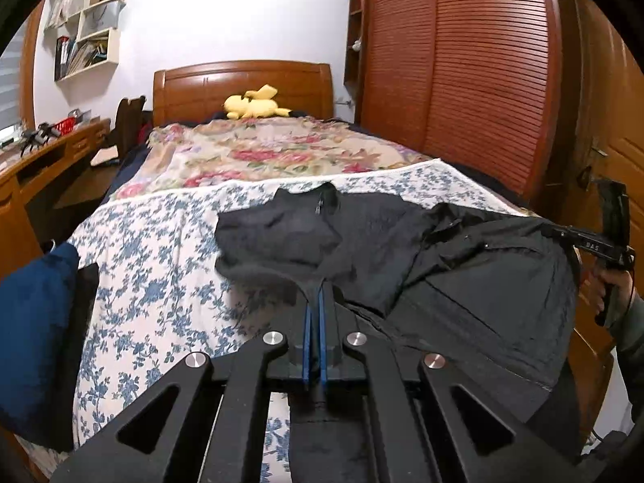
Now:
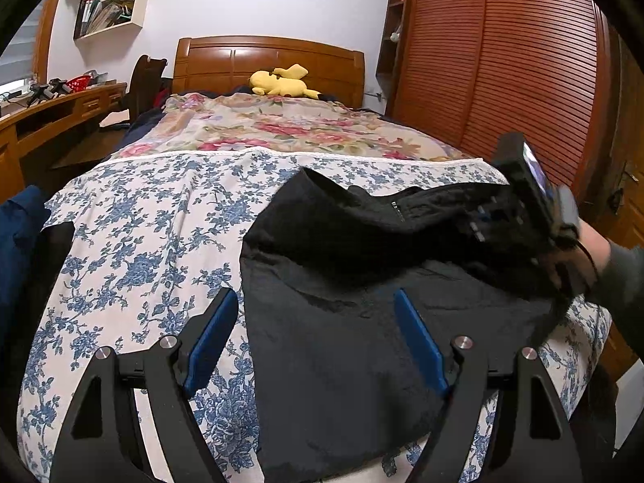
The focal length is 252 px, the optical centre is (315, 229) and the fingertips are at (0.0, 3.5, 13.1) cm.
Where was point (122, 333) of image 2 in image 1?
[148, 332]
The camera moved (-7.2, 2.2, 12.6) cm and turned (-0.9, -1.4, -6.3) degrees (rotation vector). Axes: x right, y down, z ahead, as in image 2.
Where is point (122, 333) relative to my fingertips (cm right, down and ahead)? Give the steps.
In image 1: (148, 332)
Lens distortion: too large to triangulate
Depth ≈ 16.2 cm
Right of the camera ≈ -17.4 cm
Down from the camera ≈ 9.3 cm
Offset = (right, down, depth) - fingertips = (-17.4, 9.3, 16.2) - (0.0, 3.5, 13.1) = (-17.4, 5.8, 3.1) cm
Between the fingers? no
